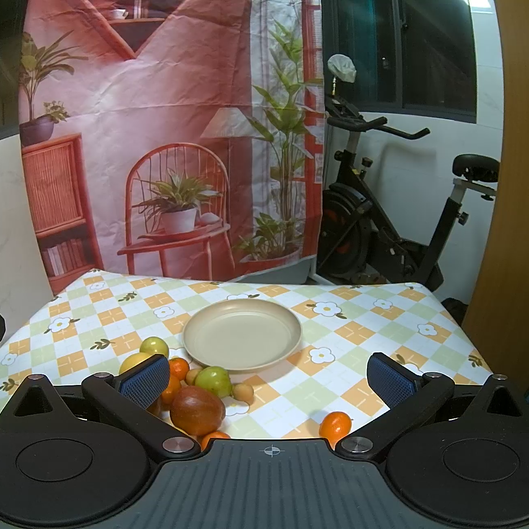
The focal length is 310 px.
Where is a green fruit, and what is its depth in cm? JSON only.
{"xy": [213, 379], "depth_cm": 37.0}
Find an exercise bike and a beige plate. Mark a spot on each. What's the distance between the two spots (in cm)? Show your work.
Exercise bike: pixel (358, 239), depth ≈ 142.6 cm
Beige plate: pixel (233, 335), depth ≈ 50.8 cm
Gap across the image ≈ 58.1 cm
Depth gap = 142.6 - 50.8 = 91.8 cm
Straight-line distance = sqrt(gap across the image^2 + depth gap^2) = sqrt(58.1^2 + 91.8^2) = 108.6 cm
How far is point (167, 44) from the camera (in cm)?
74.8
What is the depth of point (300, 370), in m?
0.436
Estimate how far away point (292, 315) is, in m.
0.522
